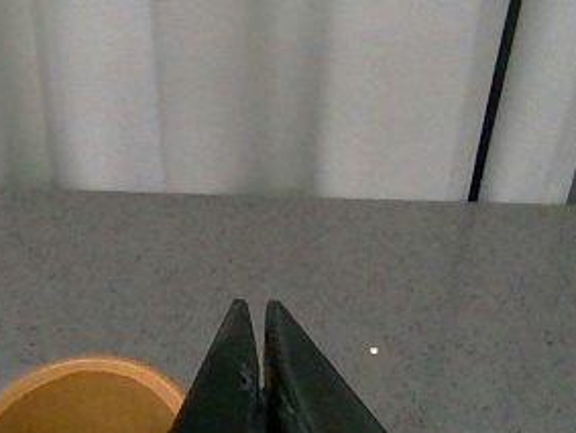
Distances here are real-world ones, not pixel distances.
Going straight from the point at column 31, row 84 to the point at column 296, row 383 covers 568 mm.
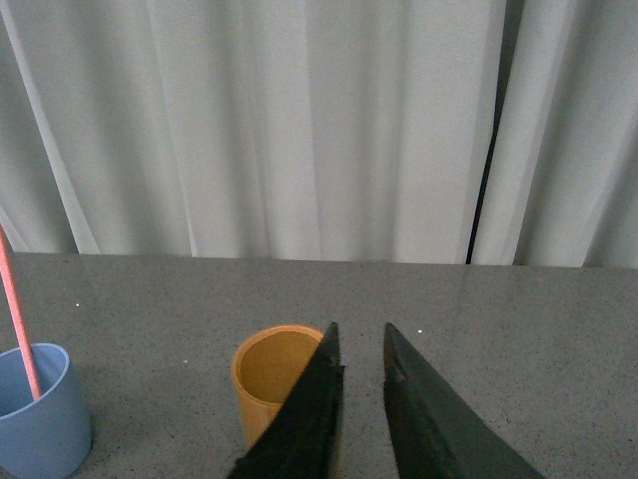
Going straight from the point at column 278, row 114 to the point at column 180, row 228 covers 278 mm.
